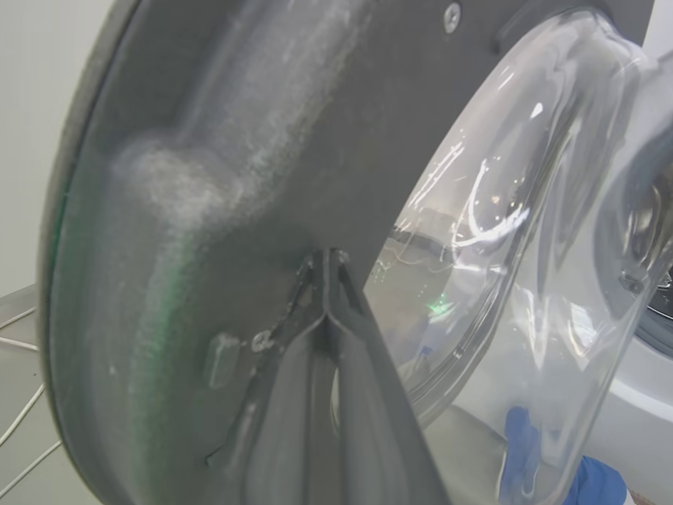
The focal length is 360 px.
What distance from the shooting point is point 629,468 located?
0.527 m

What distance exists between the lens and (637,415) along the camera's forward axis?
490 millimetres

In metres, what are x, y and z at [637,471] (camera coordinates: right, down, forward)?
(0.439, 0.321, 0.522)

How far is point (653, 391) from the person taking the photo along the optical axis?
1.575ft

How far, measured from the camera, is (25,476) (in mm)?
515

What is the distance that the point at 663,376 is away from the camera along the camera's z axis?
468mm

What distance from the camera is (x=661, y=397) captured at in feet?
1.566

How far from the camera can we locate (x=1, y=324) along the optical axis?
2.383ft

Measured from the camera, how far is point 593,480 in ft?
1.522

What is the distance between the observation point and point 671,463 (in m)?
0.491
